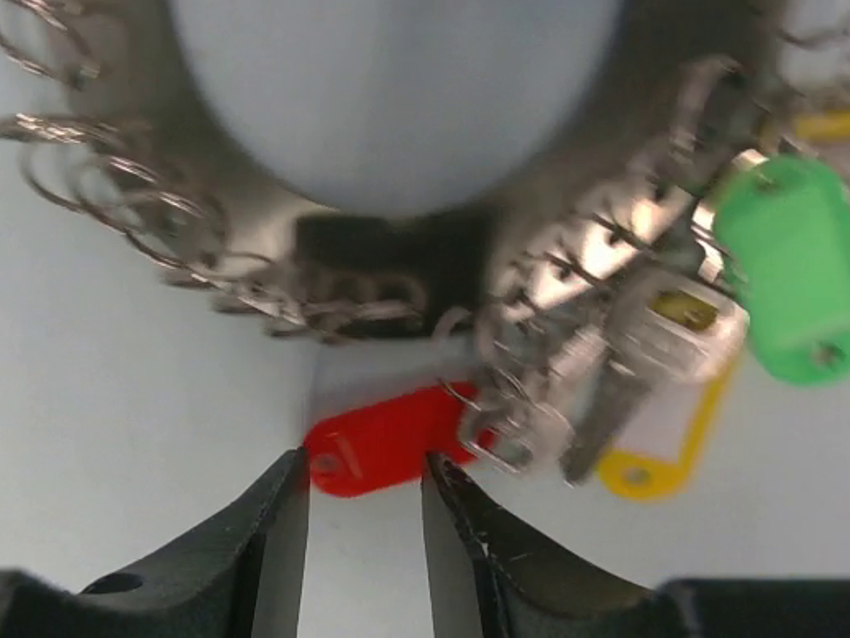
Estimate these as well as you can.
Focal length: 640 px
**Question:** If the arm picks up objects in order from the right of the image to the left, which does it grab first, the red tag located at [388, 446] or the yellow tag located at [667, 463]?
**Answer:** The yellow tag.

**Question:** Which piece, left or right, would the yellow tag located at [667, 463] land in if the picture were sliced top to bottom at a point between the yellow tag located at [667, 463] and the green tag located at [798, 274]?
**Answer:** Left.

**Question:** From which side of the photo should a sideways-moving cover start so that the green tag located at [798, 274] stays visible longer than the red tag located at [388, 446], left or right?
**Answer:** Left.

